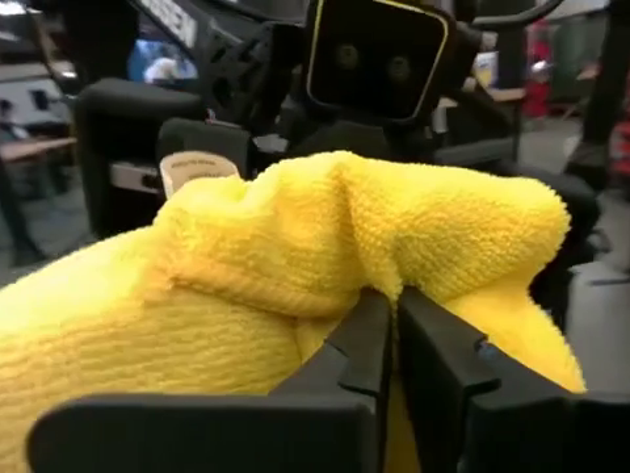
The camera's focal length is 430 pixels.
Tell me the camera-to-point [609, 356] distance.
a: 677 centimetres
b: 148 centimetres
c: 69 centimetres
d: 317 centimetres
b
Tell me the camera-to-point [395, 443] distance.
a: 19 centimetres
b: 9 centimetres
b
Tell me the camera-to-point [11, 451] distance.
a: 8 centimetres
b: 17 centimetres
a
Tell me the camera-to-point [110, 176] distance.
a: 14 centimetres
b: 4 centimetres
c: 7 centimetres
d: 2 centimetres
a
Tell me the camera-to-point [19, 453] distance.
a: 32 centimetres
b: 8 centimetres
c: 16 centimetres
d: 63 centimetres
b
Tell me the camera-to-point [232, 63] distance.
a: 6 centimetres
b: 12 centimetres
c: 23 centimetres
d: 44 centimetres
c
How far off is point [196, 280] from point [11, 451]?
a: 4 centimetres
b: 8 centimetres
a
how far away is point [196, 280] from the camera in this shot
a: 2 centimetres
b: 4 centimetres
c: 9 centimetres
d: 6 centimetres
c
